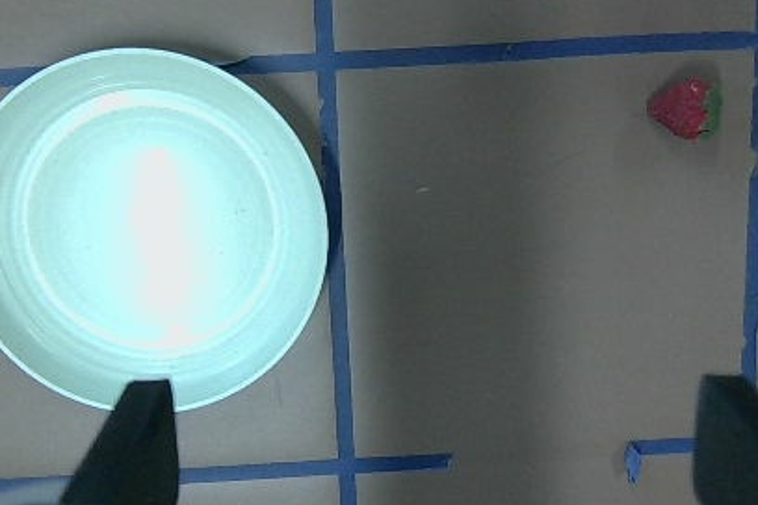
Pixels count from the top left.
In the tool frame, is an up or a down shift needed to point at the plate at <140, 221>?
down
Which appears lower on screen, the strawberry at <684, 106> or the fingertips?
the fingertips
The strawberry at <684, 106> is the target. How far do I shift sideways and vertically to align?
right by 14.4 cm, up by 2.1 cm
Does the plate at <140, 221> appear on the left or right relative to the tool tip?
left
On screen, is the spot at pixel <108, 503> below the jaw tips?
yes
